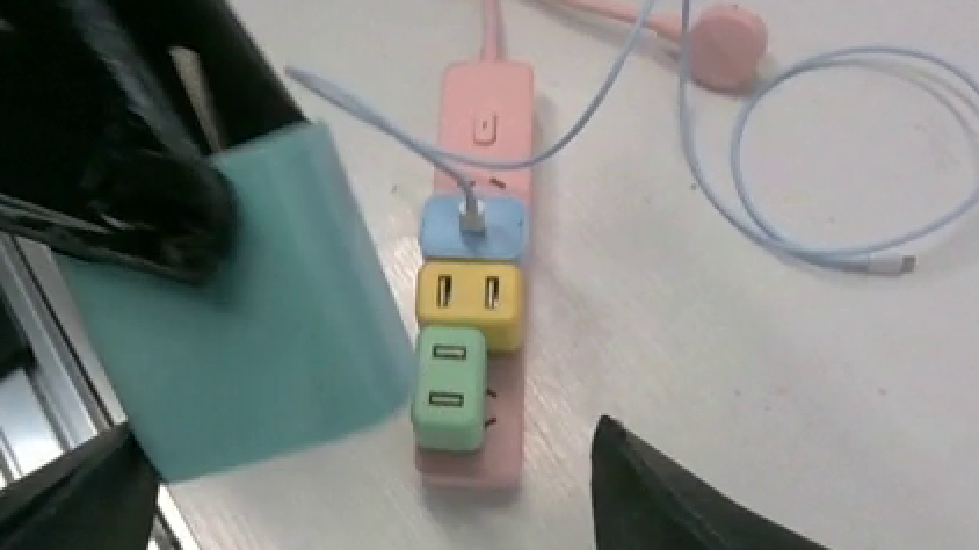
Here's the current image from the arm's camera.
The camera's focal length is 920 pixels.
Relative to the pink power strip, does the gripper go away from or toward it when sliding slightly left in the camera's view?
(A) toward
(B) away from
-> B
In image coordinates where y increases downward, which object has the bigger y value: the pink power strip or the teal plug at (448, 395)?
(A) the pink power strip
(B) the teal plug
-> B
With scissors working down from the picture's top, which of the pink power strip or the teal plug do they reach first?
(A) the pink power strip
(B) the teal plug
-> A
